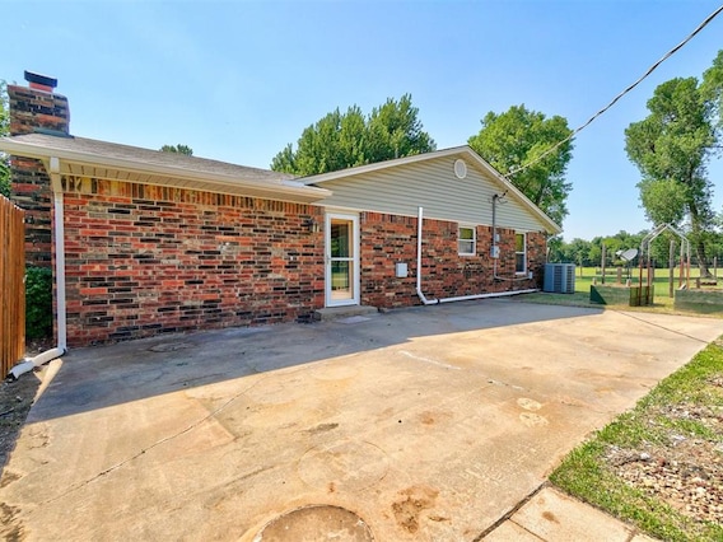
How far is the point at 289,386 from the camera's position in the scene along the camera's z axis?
3.41 metres

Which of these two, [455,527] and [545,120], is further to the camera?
[545,120]

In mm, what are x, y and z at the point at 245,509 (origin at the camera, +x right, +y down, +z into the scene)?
(-576, 1185, 1729)

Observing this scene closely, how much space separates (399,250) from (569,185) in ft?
82.9

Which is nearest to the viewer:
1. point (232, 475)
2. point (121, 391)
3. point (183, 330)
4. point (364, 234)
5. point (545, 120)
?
point (232, 475)

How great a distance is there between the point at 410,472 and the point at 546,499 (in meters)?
0.71

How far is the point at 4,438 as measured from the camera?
247 centimetres

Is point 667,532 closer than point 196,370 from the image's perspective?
Yes

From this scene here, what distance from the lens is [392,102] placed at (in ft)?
85.9

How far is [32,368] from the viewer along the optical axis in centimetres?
406

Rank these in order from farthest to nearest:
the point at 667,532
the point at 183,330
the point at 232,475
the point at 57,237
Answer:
the point at 183,330 > the point at 57,237 > the point at 232,475 > the point at 667,532

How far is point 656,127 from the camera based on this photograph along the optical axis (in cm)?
2522

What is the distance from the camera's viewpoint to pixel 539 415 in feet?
9.03

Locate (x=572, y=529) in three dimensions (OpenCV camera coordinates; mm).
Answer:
(958, 1176, 1558)

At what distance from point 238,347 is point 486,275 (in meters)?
8.51

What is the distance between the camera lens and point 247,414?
282 centimetres

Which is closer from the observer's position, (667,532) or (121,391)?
(667,532)

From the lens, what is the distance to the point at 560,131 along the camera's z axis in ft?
84.6

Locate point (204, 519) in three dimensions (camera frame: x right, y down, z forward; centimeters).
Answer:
(-75, 119, 167)

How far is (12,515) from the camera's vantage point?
1.70m

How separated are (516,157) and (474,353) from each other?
25816 mm

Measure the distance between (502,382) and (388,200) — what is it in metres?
5.90

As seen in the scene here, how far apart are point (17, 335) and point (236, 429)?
3.53 metres
